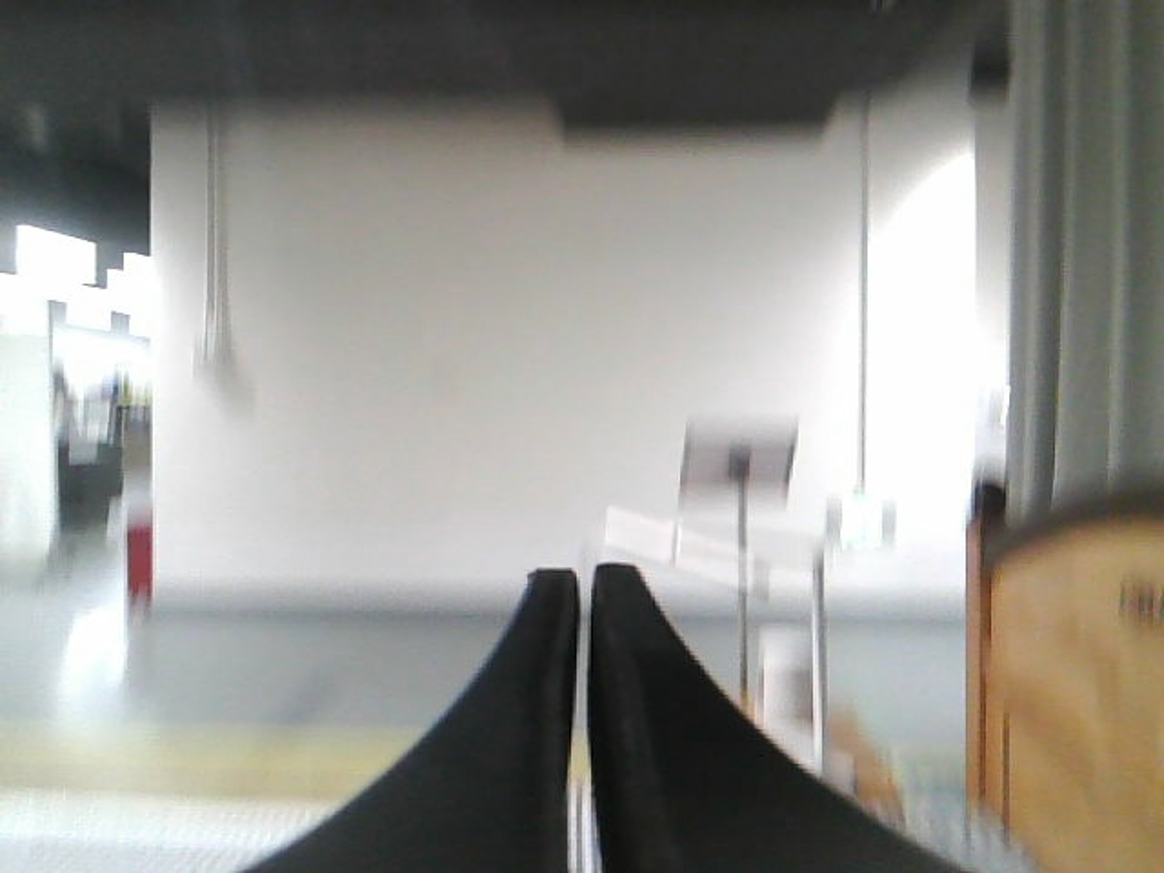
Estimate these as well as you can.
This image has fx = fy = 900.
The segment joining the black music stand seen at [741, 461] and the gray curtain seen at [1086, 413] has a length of 127.5 cm.
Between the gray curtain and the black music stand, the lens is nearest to the gray curtain.
